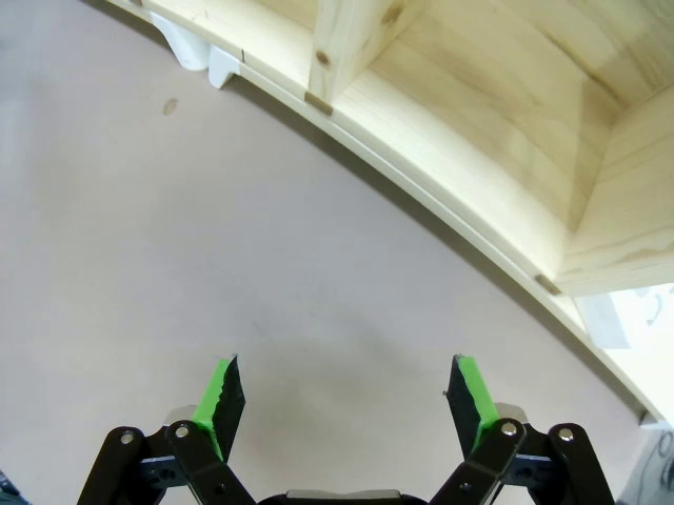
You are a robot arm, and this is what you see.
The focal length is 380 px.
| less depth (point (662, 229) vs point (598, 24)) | point (662, 229) |
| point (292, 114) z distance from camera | 28.5 centimeters |
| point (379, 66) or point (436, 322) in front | point (379, 66) |
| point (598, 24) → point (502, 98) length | 10.9 centimeters |
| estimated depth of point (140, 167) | 26.4 centimeters |
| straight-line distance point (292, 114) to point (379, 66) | 9.0 centimeters |
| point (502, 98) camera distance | 23.4 centimeters |
